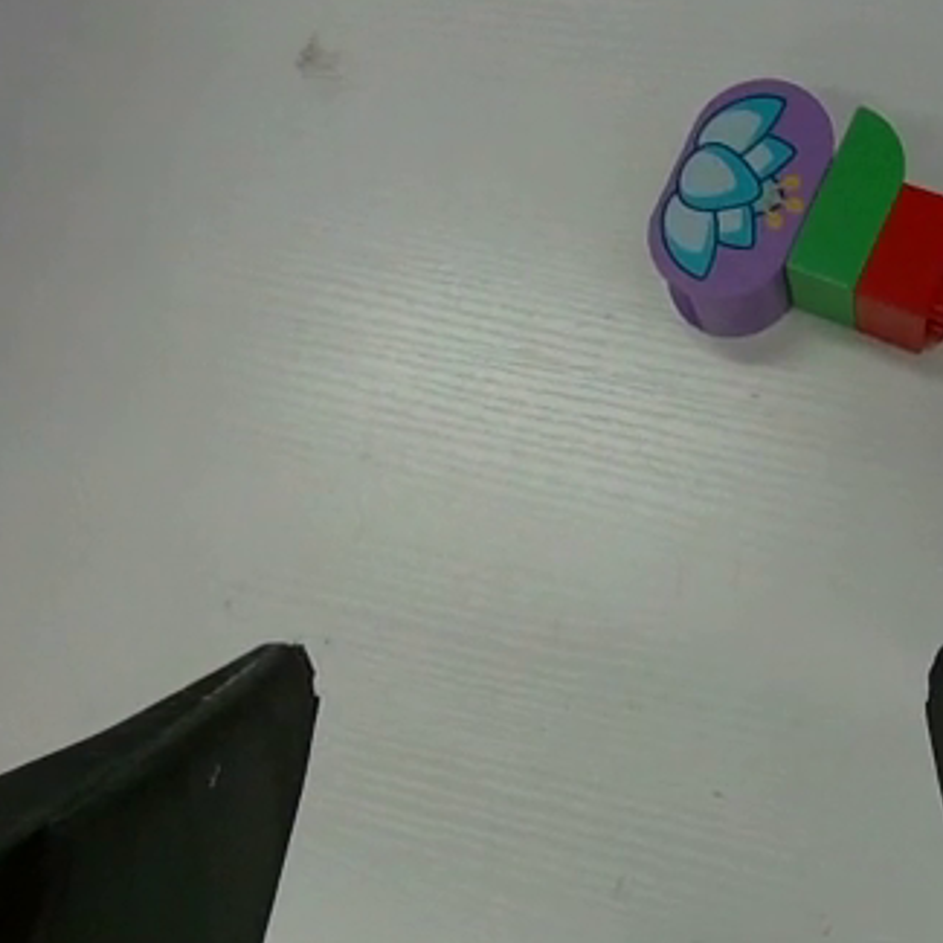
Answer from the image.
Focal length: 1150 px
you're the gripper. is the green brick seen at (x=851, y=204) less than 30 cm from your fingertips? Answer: yes
